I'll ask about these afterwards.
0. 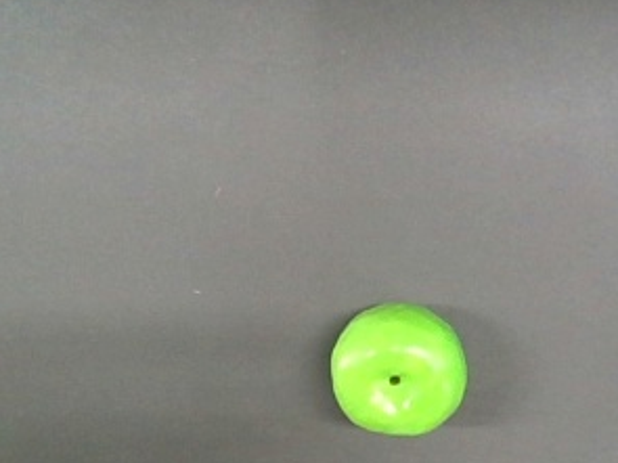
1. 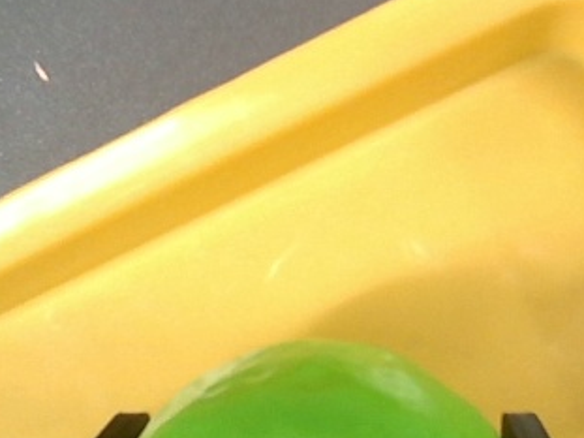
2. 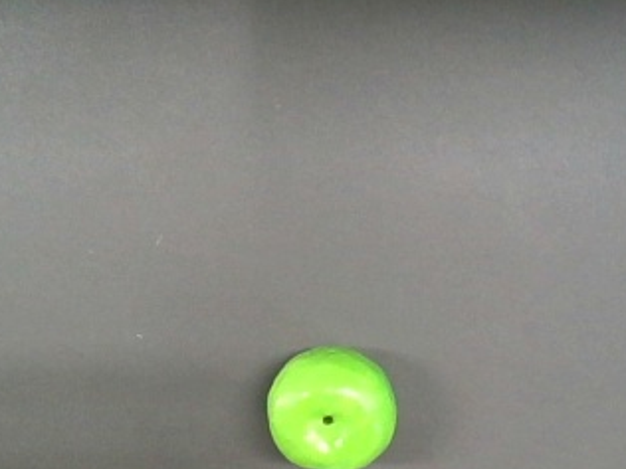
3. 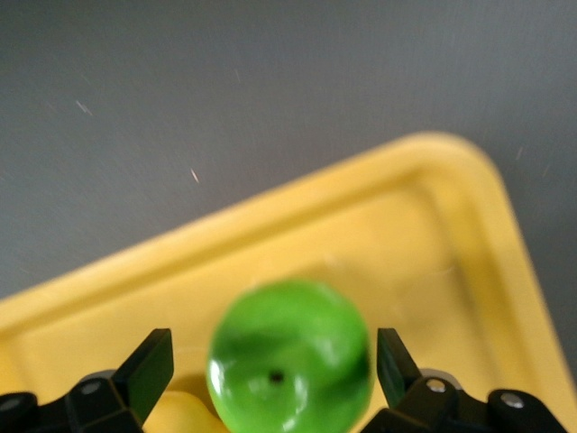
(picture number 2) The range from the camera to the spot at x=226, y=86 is 19.5 in.
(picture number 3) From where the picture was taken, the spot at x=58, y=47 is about 8.0 in away.
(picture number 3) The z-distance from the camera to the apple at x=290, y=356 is 5.6 in.
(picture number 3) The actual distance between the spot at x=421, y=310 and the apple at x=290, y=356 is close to 3.7 in.
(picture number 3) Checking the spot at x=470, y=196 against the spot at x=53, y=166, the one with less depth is the spot at x=470, y=196.
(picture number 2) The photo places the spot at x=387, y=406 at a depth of 17.6 in.
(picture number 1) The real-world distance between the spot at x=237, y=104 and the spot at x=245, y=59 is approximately 1.2 in.
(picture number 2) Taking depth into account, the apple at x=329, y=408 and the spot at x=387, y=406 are 1.4 in apart.
